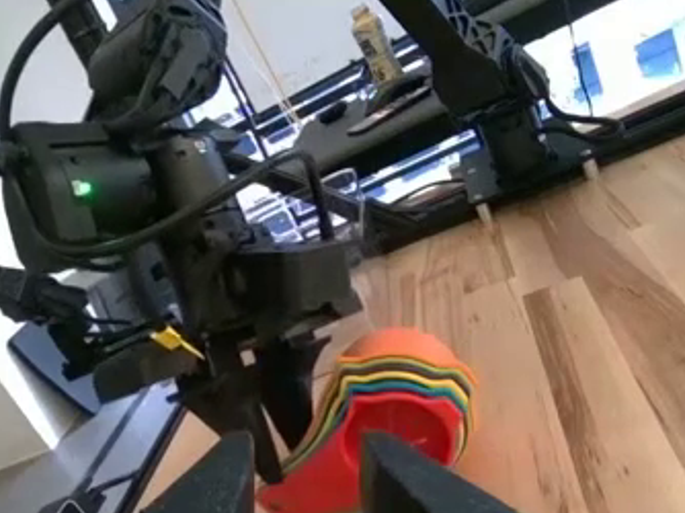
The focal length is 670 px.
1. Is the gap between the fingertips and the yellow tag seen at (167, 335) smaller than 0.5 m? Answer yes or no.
yes
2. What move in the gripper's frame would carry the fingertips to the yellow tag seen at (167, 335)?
0.053 m left, 0.056 m down, 0.216 m forward
